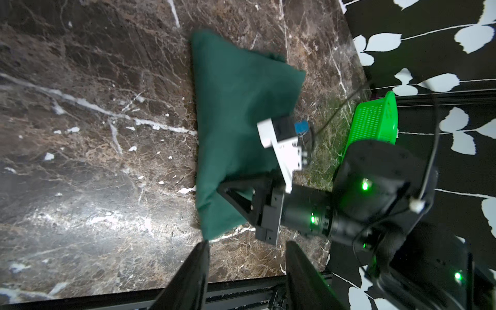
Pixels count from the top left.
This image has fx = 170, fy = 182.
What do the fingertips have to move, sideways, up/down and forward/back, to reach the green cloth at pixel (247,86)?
right: 0.005 m, then up: 0.048 m, then forward: 0.232 m
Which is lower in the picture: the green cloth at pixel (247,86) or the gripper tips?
the gripper tips
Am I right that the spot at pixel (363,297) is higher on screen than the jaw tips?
no
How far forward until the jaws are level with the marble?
around 0.078 m
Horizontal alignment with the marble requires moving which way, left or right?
left
